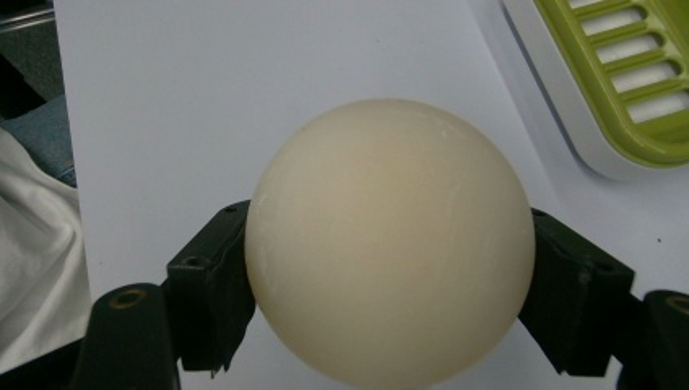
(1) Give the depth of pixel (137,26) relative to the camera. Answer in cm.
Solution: 20.6
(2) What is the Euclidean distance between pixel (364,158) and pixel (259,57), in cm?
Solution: 15.3
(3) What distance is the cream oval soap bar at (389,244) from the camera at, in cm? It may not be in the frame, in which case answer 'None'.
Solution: 6.7
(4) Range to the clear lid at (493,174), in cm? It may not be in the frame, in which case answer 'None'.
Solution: None
